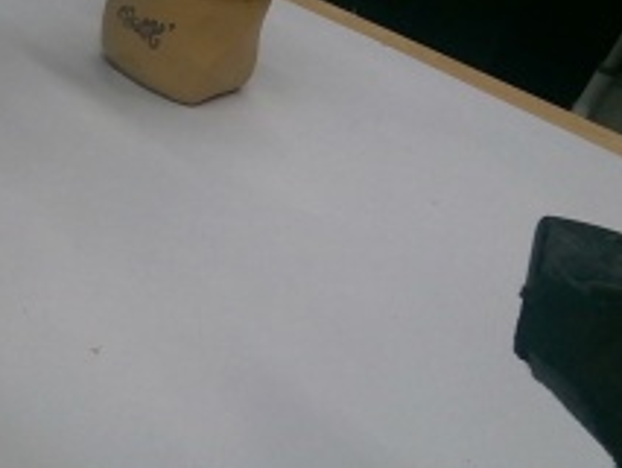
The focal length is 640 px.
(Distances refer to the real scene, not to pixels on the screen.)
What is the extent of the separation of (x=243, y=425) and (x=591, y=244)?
0.119 meters

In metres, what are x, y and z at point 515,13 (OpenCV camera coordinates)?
(0.500, -0.553, 1.679)

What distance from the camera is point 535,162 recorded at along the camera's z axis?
379 mm

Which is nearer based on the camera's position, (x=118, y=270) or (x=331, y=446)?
(x=331, y=446)

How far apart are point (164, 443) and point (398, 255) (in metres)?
0.133

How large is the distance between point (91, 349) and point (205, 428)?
0.135 feet

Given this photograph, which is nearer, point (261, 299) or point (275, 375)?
point (275, 375)

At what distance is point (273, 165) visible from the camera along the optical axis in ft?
0.972

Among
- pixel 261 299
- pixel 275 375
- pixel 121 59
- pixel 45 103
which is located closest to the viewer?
pixel 275 375

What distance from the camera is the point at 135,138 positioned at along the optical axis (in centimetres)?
27.9

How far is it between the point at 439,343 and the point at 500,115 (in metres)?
0.231

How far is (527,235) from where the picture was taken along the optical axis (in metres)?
0.311

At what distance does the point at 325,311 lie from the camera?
0.228 meters

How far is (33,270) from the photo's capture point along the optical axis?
0.198 meters

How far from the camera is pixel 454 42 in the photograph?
1808 mm

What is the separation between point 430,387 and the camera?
0.709 ft

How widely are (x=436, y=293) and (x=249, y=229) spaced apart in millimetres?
75

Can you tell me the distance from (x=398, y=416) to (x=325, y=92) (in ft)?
0.743

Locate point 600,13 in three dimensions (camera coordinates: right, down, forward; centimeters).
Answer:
(64.7, -50.6, 156.9)

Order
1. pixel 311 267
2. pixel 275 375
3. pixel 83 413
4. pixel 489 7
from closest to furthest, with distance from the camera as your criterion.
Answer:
pixel 83 413
pixel 275 375
pixel 311 267
pixel 489 7

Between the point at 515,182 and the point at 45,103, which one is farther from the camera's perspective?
the point at 515,182

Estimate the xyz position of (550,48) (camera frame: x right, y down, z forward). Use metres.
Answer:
(0.571, -0.454, 1.656)

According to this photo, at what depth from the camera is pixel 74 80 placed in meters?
0.306
